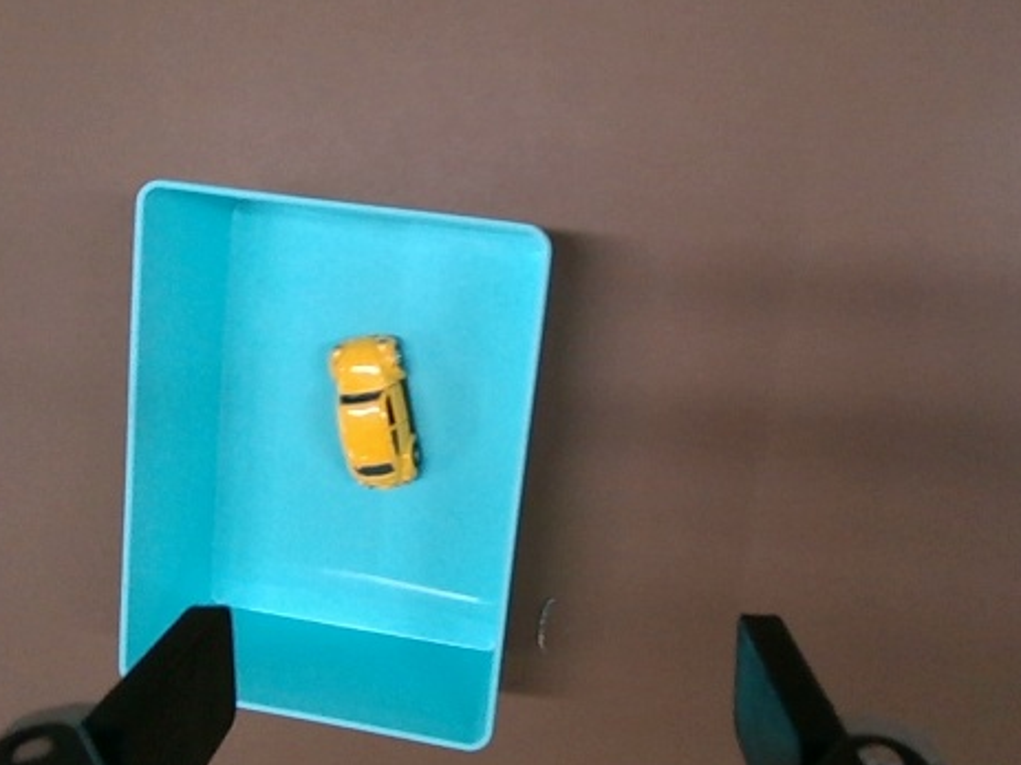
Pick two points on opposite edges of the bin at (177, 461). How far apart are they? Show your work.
True span ≈ 25.8 cm
Opposite edges: (129, 442), (521, 489)
Span in pixels = √((521 − 129)² + (489 − 442)²) = 395 px
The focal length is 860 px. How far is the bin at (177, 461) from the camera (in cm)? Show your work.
Depth = focal length × true span / span in pixels = 860 × 25.8 / 395 = 56.2 cm
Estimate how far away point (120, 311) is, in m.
0.611
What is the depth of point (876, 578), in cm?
58.4
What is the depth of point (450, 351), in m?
0.591
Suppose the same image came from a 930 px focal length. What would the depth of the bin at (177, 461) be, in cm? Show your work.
Depth = focal length × true span / span in pixels = 930 × 25.8 / 395 = 60.7 cm
